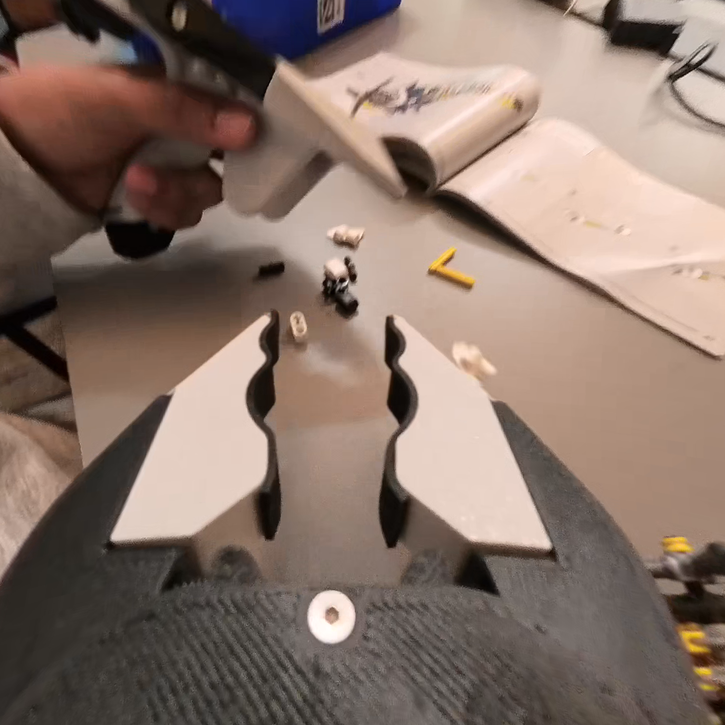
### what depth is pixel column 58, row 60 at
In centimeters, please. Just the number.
37.3

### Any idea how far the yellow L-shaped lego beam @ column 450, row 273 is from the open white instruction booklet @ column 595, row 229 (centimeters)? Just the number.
10.6

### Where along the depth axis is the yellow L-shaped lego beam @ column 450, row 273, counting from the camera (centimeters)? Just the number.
23.5

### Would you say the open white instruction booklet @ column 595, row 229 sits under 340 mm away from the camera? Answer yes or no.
Yes

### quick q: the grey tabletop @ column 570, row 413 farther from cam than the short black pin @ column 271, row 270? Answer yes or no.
No

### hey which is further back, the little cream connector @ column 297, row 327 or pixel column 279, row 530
little cream connector @ column 297, row 327

